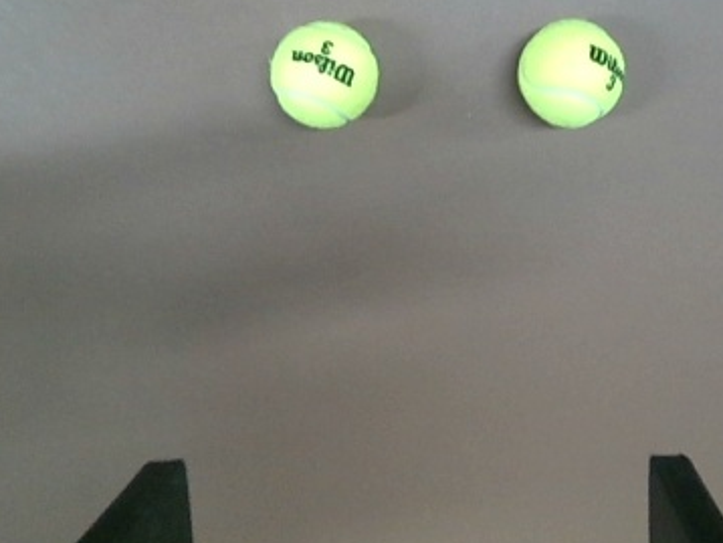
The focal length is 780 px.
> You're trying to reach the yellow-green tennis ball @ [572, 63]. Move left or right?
right
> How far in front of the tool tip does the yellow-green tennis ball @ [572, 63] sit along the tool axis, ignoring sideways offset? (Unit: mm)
326 millimetres
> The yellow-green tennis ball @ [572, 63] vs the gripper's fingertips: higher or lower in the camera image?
higher
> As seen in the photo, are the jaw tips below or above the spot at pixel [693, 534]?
above
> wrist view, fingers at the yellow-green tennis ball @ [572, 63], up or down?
up
